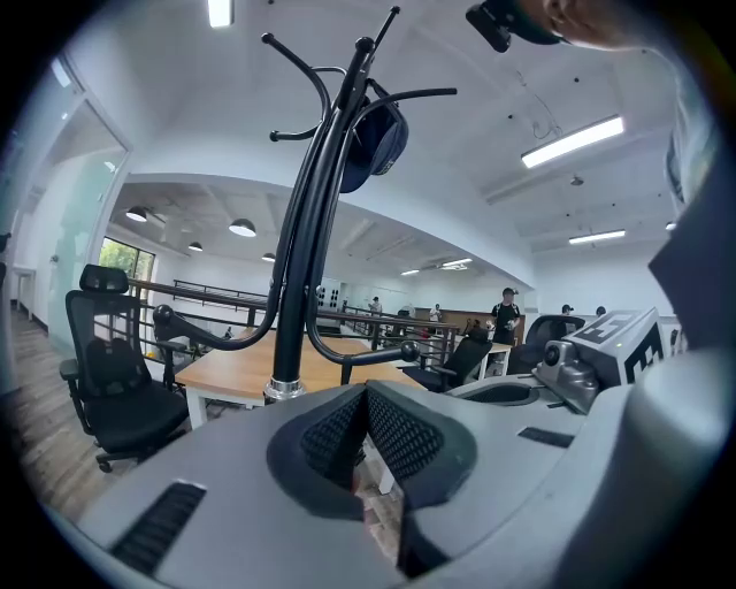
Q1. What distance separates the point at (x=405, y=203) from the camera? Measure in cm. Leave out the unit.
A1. 219

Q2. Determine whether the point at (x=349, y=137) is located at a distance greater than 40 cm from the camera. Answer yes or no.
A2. no

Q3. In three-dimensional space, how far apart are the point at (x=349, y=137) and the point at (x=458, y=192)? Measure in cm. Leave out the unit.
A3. 328

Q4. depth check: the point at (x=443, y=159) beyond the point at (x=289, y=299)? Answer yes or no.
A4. yes

